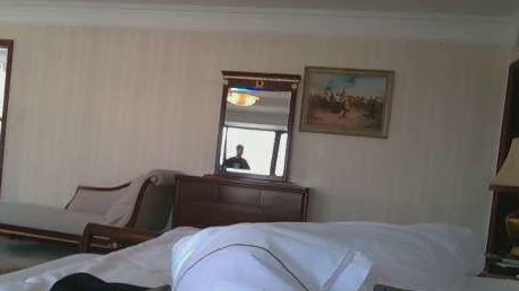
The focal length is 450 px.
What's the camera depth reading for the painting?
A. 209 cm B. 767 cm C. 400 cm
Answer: C
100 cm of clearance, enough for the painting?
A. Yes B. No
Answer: A
